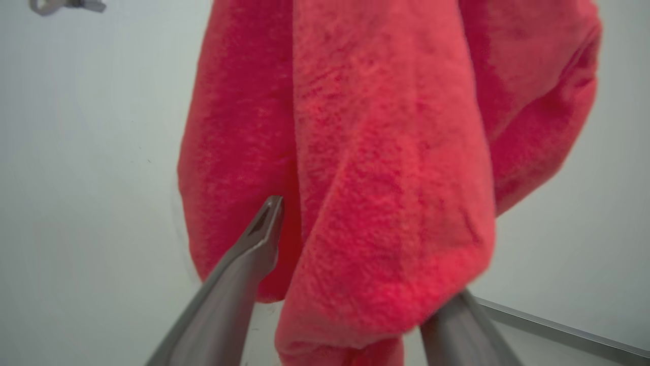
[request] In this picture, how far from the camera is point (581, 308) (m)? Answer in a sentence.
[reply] Point (581, 308) has a depth from the camera of 0.505m.
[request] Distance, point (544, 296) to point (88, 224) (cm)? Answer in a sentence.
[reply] The distance separating point (544, 296) and point (88, 224) is roughly 91.3cm.
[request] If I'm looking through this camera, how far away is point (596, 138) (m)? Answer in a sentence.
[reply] The distance from the camera to point (596, 138) is 0.403m.
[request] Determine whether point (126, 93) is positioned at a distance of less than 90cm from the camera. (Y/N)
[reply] Y
